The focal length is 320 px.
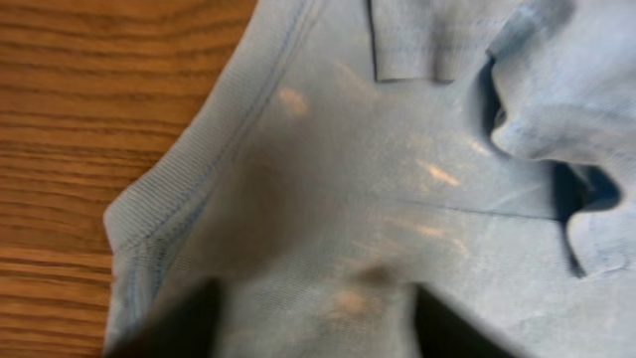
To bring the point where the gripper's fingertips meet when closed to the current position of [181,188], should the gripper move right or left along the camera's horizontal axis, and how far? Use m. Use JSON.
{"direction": "left", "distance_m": 0.050}

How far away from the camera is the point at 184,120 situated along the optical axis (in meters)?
0.117

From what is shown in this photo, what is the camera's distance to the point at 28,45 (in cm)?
11.7

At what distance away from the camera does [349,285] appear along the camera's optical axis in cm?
12.1

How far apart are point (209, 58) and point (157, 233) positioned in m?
0.067

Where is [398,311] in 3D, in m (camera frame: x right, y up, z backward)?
(0.030, -0.050, -0.121)

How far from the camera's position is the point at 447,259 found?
119 mm

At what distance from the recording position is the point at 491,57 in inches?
4.41

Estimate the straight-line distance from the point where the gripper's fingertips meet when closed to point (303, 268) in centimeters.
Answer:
2.6

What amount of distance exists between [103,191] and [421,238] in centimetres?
12.0

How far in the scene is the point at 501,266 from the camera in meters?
0.119

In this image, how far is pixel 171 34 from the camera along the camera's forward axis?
0.115 metres

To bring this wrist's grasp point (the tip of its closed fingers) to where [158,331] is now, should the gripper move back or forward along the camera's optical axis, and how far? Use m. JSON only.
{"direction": "back", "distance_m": 0.034}

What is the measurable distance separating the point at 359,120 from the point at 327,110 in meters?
0.012

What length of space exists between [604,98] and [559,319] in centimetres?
8.2

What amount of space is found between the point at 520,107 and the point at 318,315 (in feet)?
0.345

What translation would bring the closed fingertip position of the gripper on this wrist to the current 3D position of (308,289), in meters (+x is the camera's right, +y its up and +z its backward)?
(-0.003, -0.007, -0.026)

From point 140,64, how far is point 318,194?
0.263 ft

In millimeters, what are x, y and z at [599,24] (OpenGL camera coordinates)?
(99, 55, -112)

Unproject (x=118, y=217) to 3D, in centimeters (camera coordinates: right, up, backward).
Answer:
(-7.5, -1.4, -12.0)

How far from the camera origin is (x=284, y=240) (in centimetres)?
12.0

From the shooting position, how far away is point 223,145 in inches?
4.64
